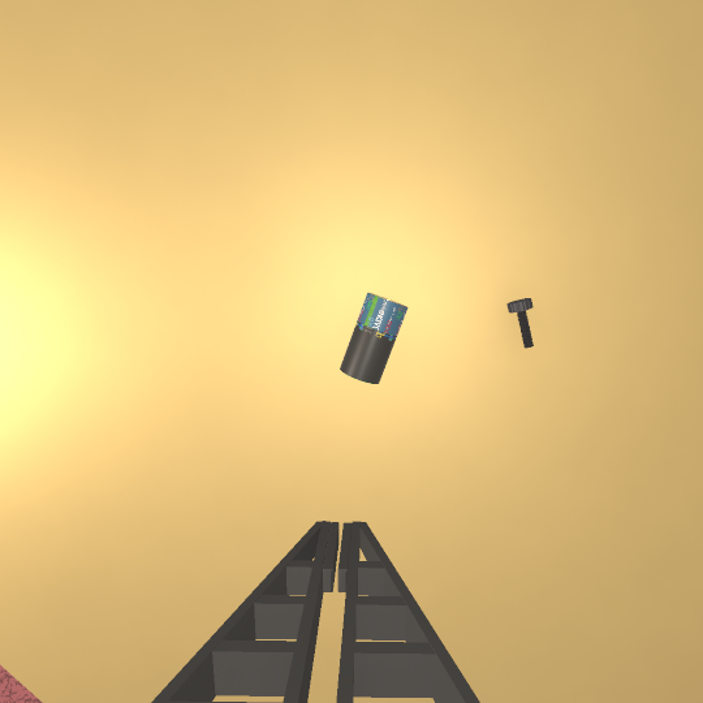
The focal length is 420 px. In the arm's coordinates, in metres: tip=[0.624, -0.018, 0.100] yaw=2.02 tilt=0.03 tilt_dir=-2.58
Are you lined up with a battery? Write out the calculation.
Battery: at (372, 339)
Going straight down, the gripper lands at: (361, 378)
Offset right in the image ≈ 0.007 m
Offset up in the image ≈ 0.029 m
Image right, in the arm's axes = (cos(yaw), sin(yaw)) = (cos(2.02), sin(2.02)) = (-0.434, 0.901)
Image up, in the arm's axes = (-sin(yaw), cos(yaw)) = (-0.901, -0.434)
Move = offset right × image right + offset up × image up = 0.007 × (-0.434, 0.901) + 0.029 × (-0.901, -0.434) = (-0.029, -0.006) m
Goal = tip + move = (0.624, -0.018) + (-0.029, -0.006) = (0.595, -0.024) m
Distance to move = √((-0.029)² + (-0.006)²) = 0.030 m
Lined up (within 0.02 m)? 0.030 ≥ 0.02, so no
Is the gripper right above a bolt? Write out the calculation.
Bolt: at (522, 318)
Going straight down, the gripper lands at: (361, 378)
Offset right in the image ≈ 0.099 m
Offset up in the image ≈ 0.041 m
Image right, in the arm's axes = (cos(yaw), sin(yaw)) = (cos(2.02), sin(2.02)) = (-0.434, 0.901)
Image up, in the arm's axes = (-sin(yaw), cos(yaw)) = (-0.901, -0.434)
Move = offset right × image right + offset up × image up = 0.099 × (-0.434, 0.901) + 0.041 × (-0.901, -0.434) = (-0.080, 0.071) m
Goal = tip + move = (0.624, -0.018) + (-0.080, 0.071) = (0.544, 0.053) m
Distance to move = √((-0.080)² + 0.071²) = 0.107 m
Lined up (within 0.02 m)? 0.107 ≥ 0.02, so no
